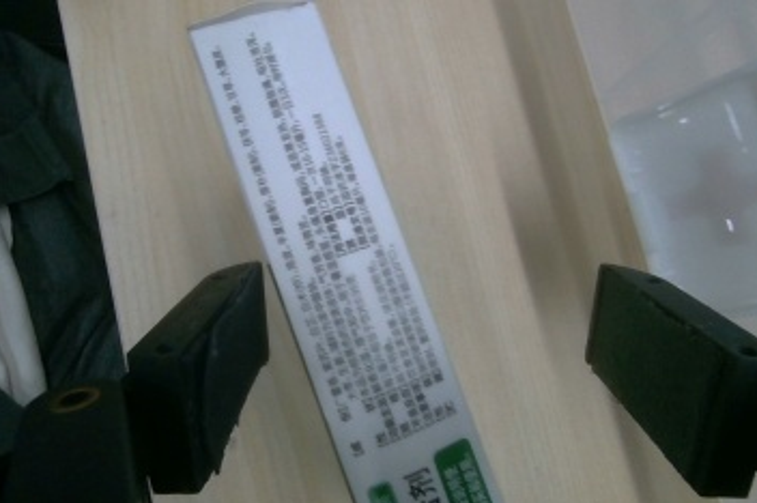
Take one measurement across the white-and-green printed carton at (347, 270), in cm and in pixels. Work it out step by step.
Physical span ≈ 2.7 cm
Edges: (280, 296), (407, 249)
Span in pixels = √((407 - 280)² + (296 - 249)²) = 135 px
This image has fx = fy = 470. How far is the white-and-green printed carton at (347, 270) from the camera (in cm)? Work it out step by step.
Distance = focal length · physical span / span in pixels = 470 · 2.7 / 135 = 9.4 cm
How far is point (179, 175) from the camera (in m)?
0.182
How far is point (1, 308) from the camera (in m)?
0.237
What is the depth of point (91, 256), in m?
0.269
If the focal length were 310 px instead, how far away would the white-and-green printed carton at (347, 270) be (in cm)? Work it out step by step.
Distance = focal length · physical span / span in pixels = 310 · 2.7 / 135 = 6.2 cm
